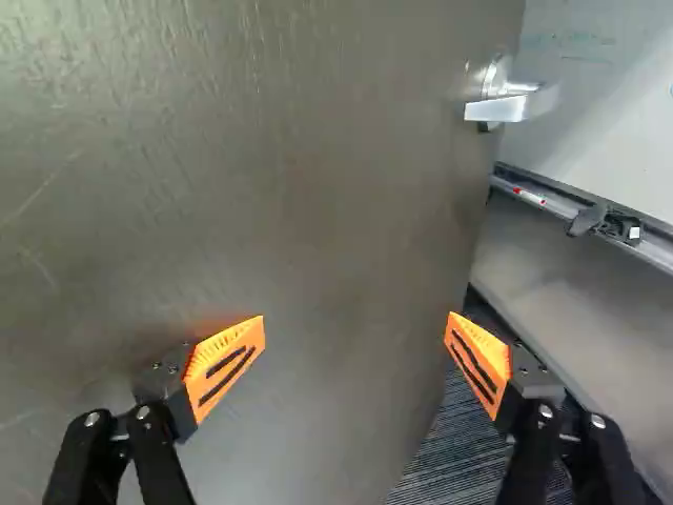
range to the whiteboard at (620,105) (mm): 566
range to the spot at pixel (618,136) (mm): 585
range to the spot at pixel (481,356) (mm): 134
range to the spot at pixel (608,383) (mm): 807
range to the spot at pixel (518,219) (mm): 1077
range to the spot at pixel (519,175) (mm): 885
